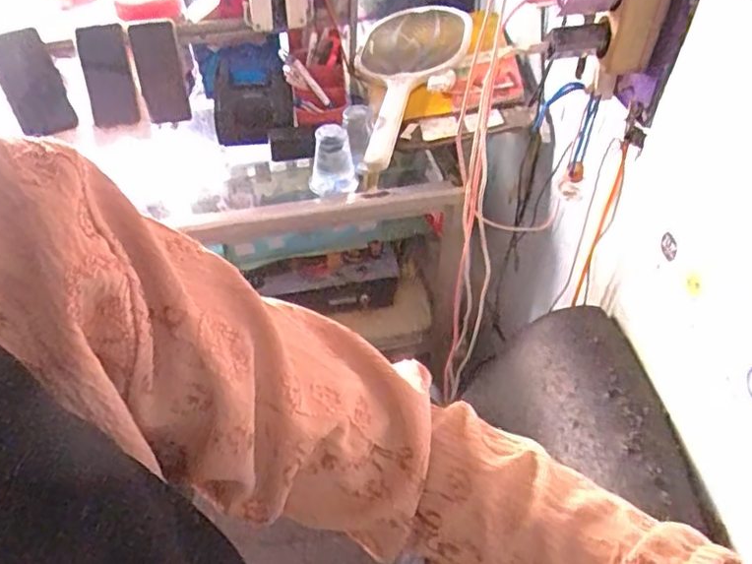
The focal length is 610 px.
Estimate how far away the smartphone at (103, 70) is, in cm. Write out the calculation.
Edge pixels: (96, 24), (118, 127)
Physical size across the view ≈ 17.9 cm
Apparent size = √((118 - 96)² + (127 - 24)²) = 105 px
Depth = focal length · physical size / apparent size = 610 · 17.9 / 105 = 104.0 cm
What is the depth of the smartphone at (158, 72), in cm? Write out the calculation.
Edge pixels: (149, 21), (173, 123)
Physical size across the view ≈ 17.9 cm
Apparent size = √((173 - 149)² + (123 - 21)²) = 105 px
Depth = focal length · physical size / apparent size = 610 · 17.9 / 105 = 104.0 cm
